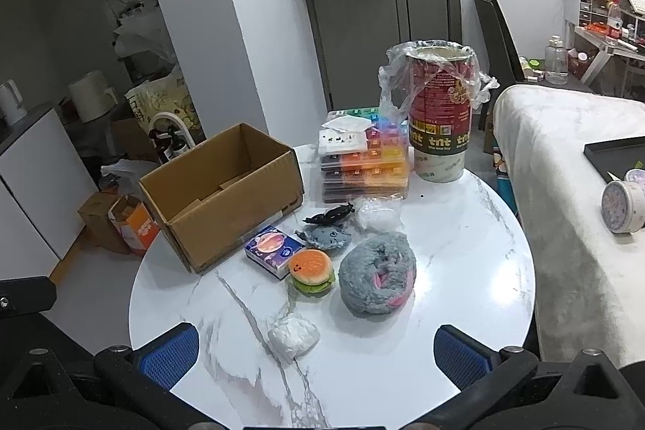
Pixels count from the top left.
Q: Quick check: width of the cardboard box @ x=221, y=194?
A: roughly 0.204 m
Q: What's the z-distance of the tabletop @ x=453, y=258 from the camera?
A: roughly 0.439 m
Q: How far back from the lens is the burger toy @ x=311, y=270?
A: roughly 0.423 m
